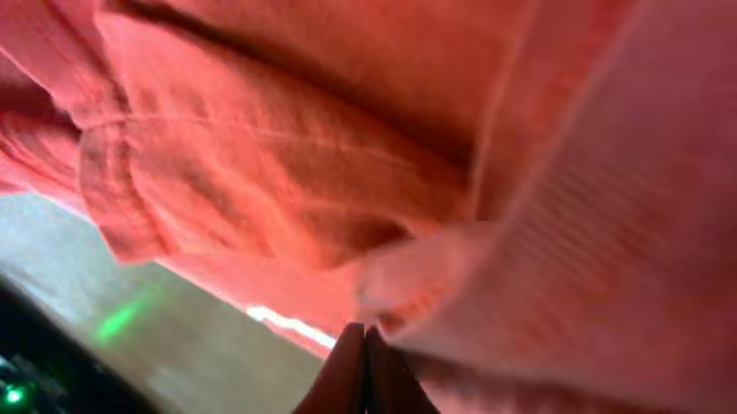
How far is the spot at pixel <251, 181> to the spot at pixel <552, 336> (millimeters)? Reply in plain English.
The distance of the spot at pixel <251, 181> from the spot at pixel <552, 336> is about 71mm.
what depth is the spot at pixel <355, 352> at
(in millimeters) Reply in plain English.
Judging by eye, the spot at pixel <355, 352> is 75mm from the camera.
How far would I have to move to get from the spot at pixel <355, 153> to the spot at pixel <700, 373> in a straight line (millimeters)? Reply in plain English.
The spot at pixel <700, 373> lies at a distance from the spot at pixel <355, 153> of about 77mm.
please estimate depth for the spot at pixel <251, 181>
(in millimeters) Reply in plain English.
From the viewpoint of this photo, the spot at pixel <251, 181> is 81mm away.
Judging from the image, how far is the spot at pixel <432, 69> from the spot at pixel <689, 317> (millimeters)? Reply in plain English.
The spot at pixel <689, 317> lies at a distance from the spot at pixel <432, 69> of about 62mm.
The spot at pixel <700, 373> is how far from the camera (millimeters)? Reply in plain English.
The spot at pixel <700, 373> lies at roughly 69mm from the camera.
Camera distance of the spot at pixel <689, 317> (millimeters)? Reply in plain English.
From the viewpoint of this photo, the spot at pixel <689, 317> is 64mm away.
